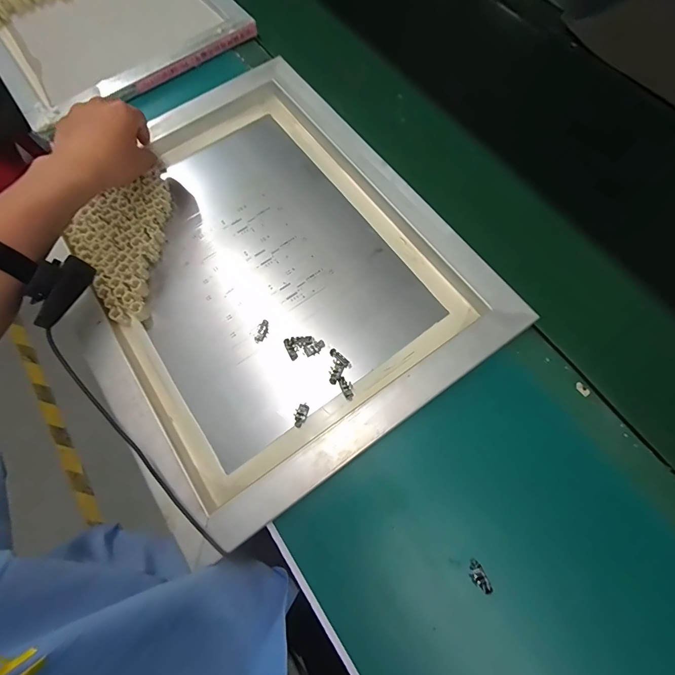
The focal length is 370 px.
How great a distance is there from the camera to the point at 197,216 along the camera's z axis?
0.480 meters

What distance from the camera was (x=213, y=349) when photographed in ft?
1.379

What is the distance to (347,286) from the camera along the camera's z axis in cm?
44.1

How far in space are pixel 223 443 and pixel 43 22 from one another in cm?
82.7

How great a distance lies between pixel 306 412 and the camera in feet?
1.269

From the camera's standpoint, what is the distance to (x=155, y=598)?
0.855ft

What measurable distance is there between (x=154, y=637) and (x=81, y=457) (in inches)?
41.77

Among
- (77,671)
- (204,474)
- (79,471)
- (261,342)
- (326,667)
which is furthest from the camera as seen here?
(79,471)

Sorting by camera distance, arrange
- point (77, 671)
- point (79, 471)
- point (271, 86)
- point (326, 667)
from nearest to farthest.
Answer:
point (77, 671)
point (326, 667)
point (271, 86)
point (79, 471)

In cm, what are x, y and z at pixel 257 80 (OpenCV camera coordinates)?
(-11.4, -36.6, 52.7)

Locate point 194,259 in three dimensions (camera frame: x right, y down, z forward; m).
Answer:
(-0.177, -0.097, 0.459)

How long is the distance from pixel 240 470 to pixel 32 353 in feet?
4.029

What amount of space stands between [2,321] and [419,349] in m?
0.396

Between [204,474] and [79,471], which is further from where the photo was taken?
[79,471]

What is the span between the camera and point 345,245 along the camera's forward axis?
1.488 ft

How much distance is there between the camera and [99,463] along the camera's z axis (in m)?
1.097

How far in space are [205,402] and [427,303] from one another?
0.273 metres

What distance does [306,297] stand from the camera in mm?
437

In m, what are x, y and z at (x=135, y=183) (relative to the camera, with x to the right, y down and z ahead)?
(-0.256, -0.195, 0.468)

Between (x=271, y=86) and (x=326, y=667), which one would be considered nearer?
(x=326, y=667)

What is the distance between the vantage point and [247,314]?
429mm

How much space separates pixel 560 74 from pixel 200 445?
81.2 centimetres
